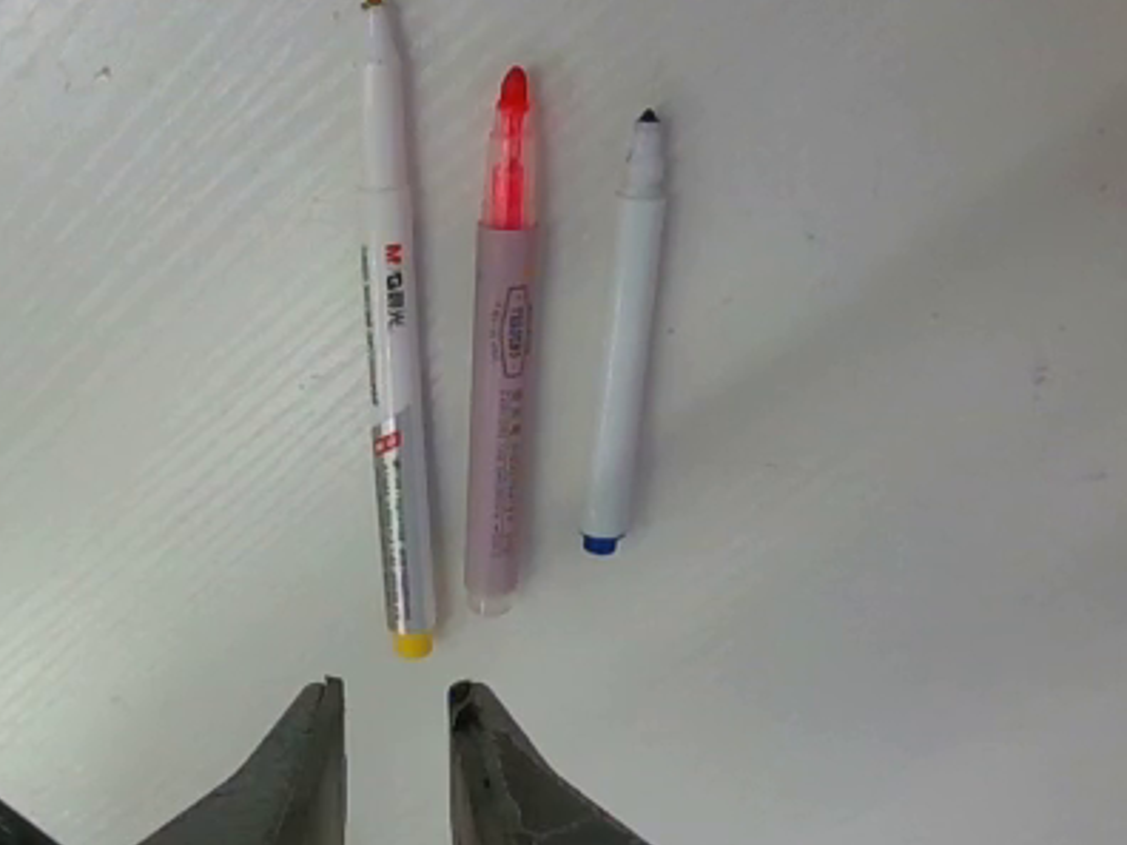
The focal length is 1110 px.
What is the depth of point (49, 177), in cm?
20.5
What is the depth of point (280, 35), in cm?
18.8
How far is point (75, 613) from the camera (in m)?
0.256
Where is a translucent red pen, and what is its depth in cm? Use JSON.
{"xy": [508, 217], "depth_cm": 19.3}
